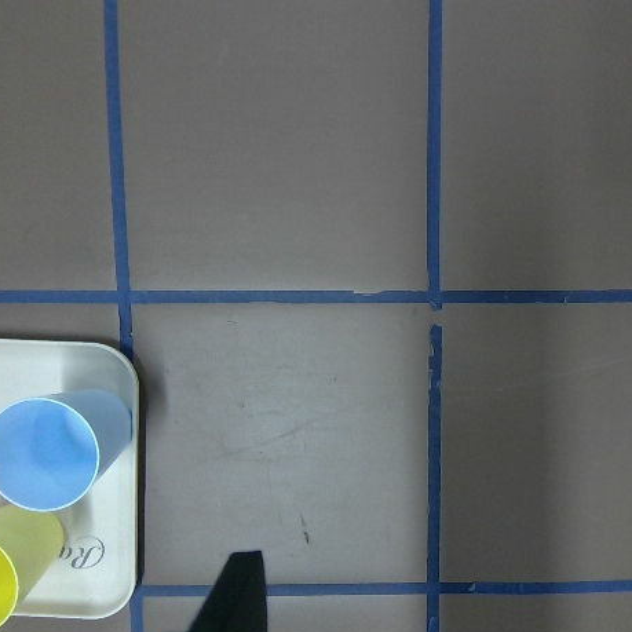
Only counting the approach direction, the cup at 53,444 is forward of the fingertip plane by 31.2 cm.
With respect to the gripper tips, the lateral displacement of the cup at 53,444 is 28.1 cm left.
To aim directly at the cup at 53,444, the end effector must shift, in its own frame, down.
